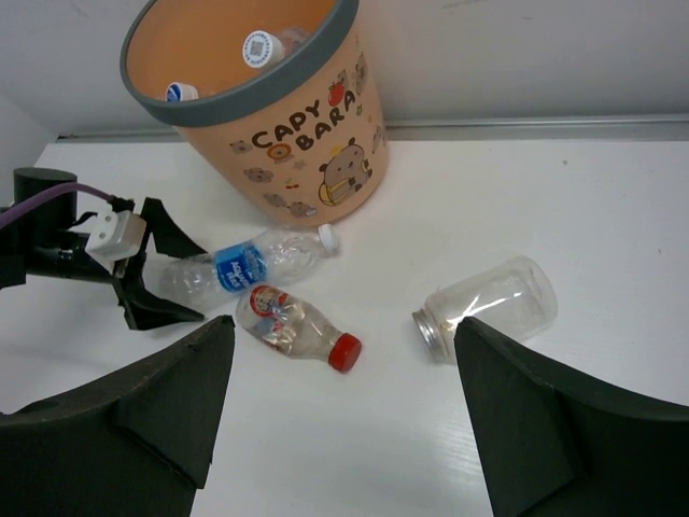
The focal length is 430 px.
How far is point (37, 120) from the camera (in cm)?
90.5
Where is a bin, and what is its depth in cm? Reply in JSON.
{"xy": [291, 140], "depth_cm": 40.6}
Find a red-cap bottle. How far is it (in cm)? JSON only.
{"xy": [291, 326], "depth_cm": 47.7}
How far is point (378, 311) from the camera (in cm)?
49.0
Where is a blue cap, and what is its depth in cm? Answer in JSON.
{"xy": [180, 92], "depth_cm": 44.2}
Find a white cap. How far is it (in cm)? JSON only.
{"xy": [258, 46], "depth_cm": 33.5}
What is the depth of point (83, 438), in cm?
6.5
